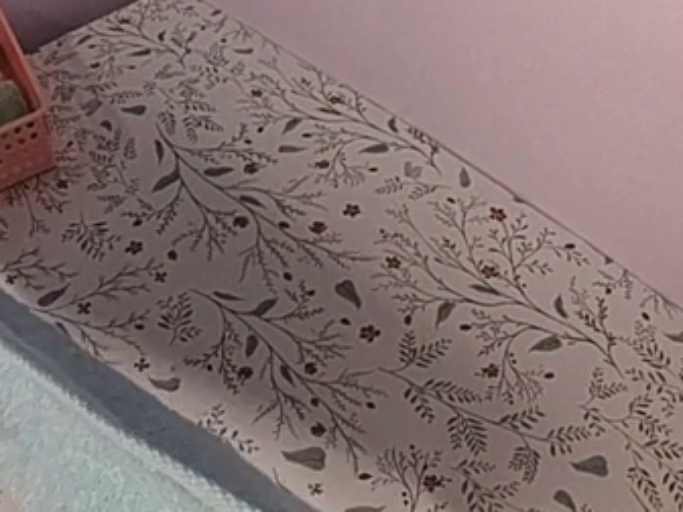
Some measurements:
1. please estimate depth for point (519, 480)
Somewhere near 50.3 cm.
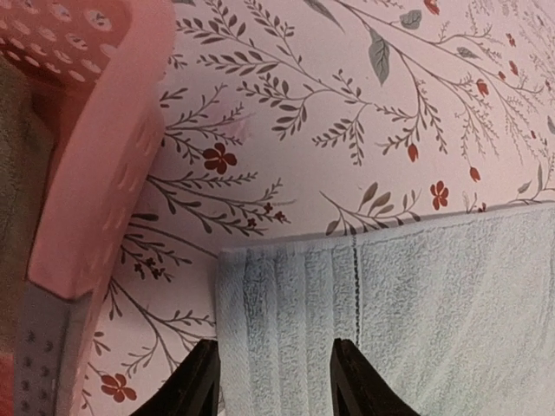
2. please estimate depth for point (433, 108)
Somewhere near 16.1 cm.
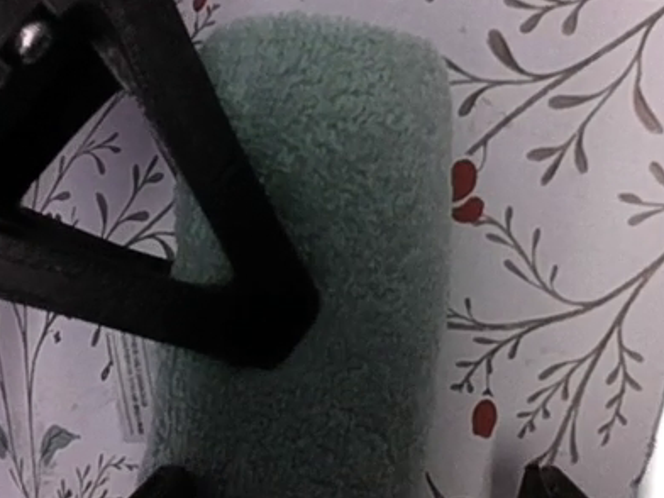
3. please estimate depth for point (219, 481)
Somewhere near 9.7 cm.
